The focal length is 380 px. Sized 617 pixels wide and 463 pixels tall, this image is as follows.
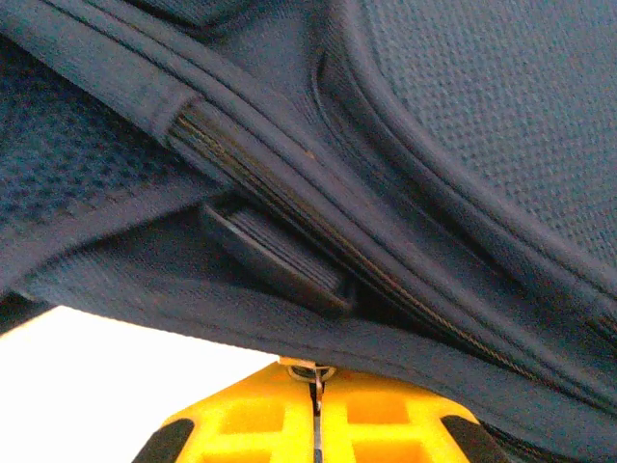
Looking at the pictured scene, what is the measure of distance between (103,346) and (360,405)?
0.440 feet

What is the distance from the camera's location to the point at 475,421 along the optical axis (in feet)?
0.201

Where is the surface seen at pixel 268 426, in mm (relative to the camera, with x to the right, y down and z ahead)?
(-8, 37, 71)

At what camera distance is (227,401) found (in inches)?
2.70

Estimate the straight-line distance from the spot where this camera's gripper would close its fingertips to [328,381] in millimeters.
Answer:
19

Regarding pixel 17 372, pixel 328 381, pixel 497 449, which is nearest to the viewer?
pixel 497 449

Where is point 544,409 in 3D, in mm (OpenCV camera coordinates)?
(51, 39, 81)

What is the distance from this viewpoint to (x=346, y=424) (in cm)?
6.1

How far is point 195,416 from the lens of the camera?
6.4cm

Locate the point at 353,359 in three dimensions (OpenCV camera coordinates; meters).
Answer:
(0.008, 0.025, 0.075)

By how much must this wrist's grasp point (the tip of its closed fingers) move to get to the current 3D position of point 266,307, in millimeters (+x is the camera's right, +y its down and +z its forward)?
(-11, -20, -14)

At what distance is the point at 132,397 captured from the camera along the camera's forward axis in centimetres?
15.8

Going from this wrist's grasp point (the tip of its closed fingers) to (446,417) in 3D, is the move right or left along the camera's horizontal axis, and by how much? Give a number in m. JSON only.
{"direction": "right", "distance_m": 0.021}

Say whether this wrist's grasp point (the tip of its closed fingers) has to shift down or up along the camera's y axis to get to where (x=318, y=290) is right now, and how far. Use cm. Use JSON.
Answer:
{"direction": "up", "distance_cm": 2.4}

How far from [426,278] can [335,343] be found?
23 millimetres

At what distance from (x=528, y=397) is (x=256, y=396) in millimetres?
59

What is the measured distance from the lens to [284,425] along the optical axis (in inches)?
2.40

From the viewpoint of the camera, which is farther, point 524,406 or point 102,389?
point 102,389

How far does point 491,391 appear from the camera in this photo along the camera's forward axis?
80mm

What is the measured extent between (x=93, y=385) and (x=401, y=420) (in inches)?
5.61

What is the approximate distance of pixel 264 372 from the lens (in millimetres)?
81

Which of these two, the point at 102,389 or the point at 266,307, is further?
the point at 102,389

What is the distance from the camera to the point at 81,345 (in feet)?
0.522

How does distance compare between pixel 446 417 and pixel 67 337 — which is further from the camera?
pixel 67 337

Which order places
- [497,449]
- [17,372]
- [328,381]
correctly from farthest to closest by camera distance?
[17,372]
[328,381]
[497,449]

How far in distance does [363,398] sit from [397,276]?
0.025 m

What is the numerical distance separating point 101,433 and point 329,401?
0.445 feet
